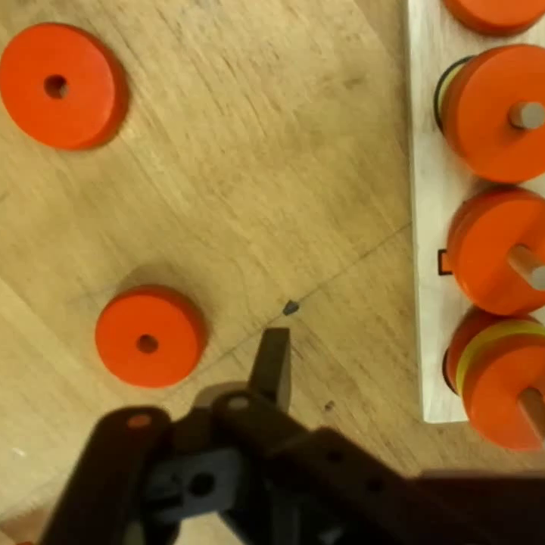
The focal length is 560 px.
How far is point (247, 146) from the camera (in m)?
0.184
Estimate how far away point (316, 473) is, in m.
0.087
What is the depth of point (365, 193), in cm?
18.9
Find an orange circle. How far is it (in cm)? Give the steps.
Pixel: (59, 70)
Edges: (36, 139), (89, 34)
Span in pixels = √((89 − 36)² + (139 − 34)²) = 118 px
True span ≈ 3.6 cm
Depth = focal length × true span / span in pixels = 560 × 3.6 / 118 = 17.1 cm
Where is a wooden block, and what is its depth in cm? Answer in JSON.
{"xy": [443, 42], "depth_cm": 16.5}
